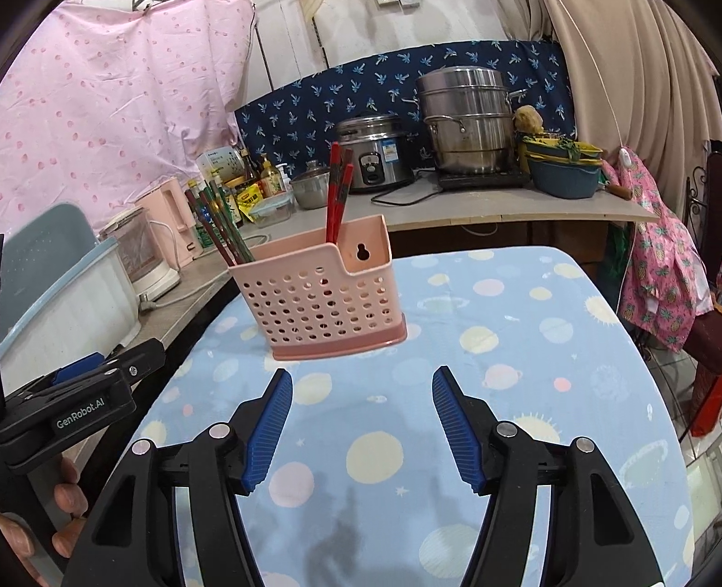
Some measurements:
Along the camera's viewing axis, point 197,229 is 74.6 centimetres out.
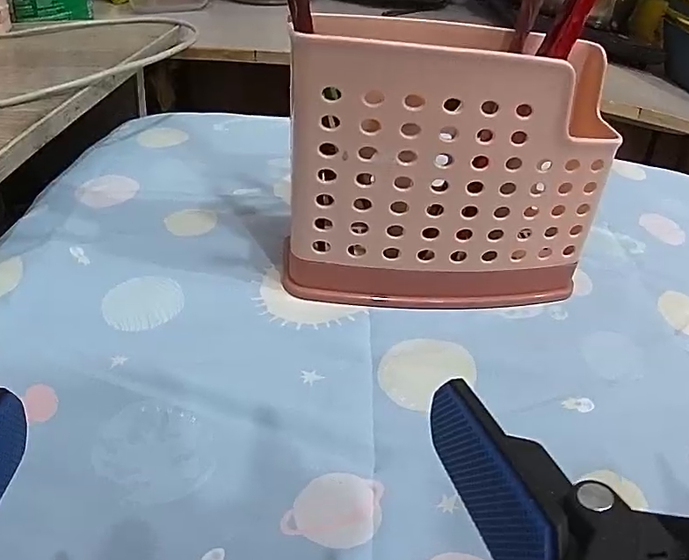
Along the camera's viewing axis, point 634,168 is 49.9 centimetres out.
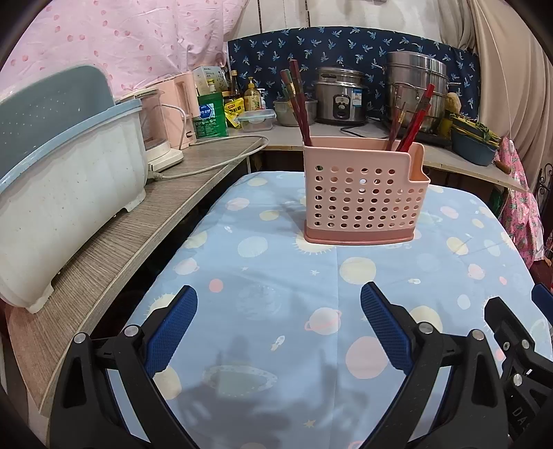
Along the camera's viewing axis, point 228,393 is 15.4 centimetres out.
